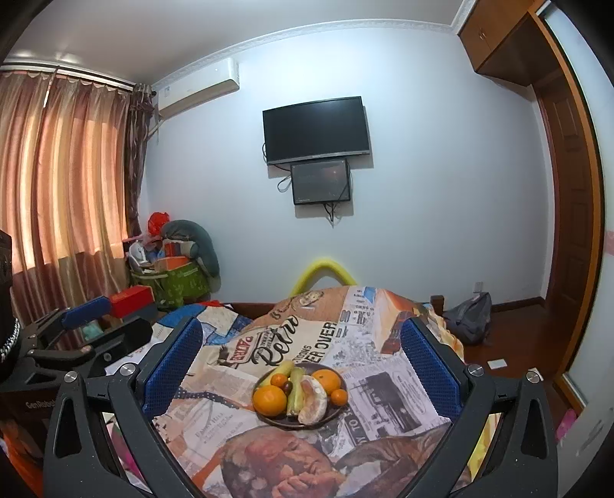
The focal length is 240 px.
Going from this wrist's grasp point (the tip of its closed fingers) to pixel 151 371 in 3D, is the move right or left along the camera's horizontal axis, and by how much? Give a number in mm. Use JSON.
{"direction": "left", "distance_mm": 62}

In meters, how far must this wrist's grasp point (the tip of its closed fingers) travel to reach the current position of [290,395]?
0.35

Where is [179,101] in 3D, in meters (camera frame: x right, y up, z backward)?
(-1.068, 1.355, -1.581)

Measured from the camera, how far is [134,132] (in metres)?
1.62

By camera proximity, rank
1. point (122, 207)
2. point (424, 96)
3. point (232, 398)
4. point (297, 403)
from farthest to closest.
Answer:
point (122, 207) → point (424, 96) → point (232, 398) → point (297, 403)

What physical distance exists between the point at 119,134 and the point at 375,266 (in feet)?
8.31

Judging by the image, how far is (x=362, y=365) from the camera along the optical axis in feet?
1.70

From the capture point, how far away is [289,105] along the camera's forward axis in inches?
57.57

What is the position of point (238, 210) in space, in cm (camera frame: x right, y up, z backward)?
(-48.6, 34.6, -180.0)

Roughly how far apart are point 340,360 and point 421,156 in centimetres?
148.6

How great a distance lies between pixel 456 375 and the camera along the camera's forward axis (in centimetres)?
6.9

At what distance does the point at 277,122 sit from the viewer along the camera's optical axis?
1510 mm

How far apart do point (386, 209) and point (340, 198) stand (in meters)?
0.33

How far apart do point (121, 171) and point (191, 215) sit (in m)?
0.83

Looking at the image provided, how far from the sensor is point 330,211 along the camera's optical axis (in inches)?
64.86

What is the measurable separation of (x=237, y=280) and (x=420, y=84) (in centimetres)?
217.0

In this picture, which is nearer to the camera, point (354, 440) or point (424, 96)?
point (354, 440)

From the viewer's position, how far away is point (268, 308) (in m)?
1.20

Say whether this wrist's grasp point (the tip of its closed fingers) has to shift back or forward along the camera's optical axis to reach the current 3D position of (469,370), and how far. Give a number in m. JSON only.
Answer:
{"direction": "back", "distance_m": 0.060}

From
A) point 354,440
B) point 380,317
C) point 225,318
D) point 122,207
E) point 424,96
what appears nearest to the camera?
point 354,440

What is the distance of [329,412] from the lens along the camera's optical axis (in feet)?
1.21

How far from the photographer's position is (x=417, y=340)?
0.10 meters

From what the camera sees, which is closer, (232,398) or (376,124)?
(232,398)

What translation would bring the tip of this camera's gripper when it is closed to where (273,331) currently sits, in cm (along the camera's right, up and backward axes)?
(-8.3, -20.6, -58.2)

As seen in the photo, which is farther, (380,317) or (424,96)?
(424,96)

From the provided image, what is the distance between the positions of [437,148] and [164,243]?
2.25m

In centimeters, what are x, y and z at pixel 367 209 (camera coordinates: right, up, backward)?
(46.7, 30.9, -158.8)
